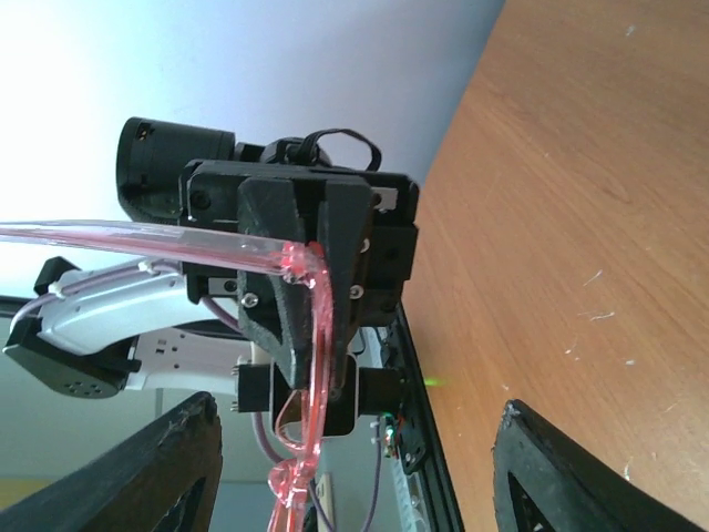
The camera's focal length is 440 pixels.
What's the z-distance of the spot at pixel (544,108) from the camera?
a) 146mm b) 401mm c) 286mm d) 204mm
Answer: b
nearer the camera? the spot at pixel (216,23) or the sunglasses at (318,334)
a) the sunglasses at (318,334) b) the spot at pixel (216,23)
Answer: a
Out of the spot at pixel (599,180) and the spot at pixel (705,211), which is closer in?
a) the spot at pixel (705,211) b) the spot at pixel (599,180)
Answer: a
how far is the spot at pixel (705,211) from the sunglasses at (318,334) in real life
a) 258mm b) 486mm
Answer: a
If I'm looking through this camera, how far away is the spot at pixel (195,467)?
a) 83mm b) 41mm
Answer: a
Can you tell how far the spot at pixel (668,376) is from the camera?
a) 255mm b) 485mm
Answer: a
